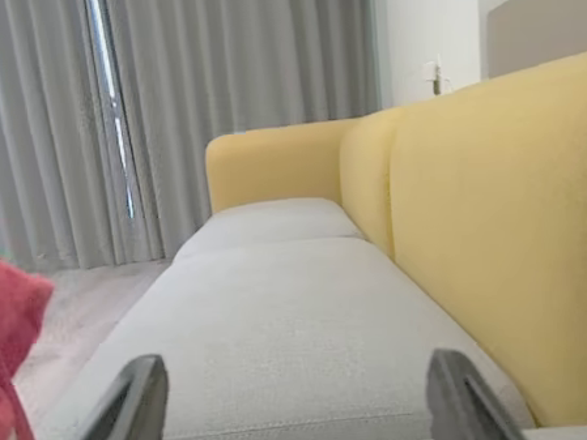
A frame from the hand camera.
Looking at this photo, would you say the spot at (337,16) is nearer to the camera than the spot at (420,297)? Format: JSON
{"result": false}
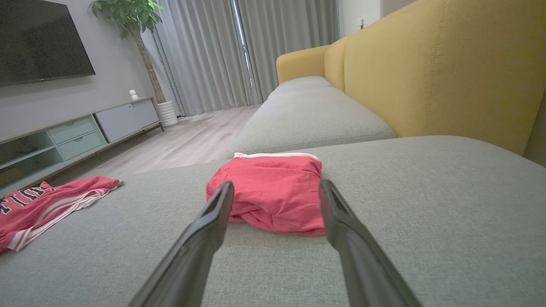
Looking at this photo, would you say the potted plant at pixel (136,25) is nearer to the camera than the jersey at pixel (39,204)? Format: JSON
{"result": false}
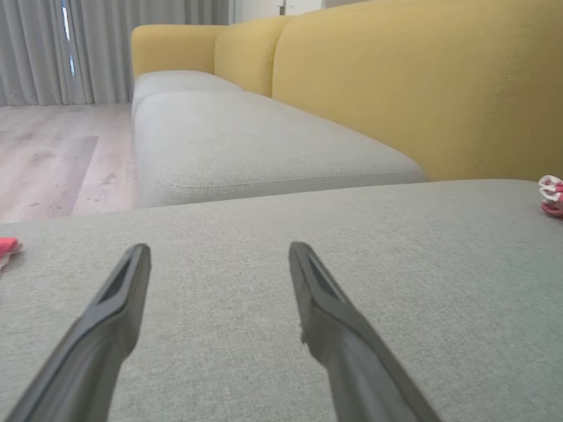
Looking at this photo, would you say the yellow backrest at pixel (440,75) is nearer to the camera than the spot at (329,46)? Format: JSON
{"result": true}
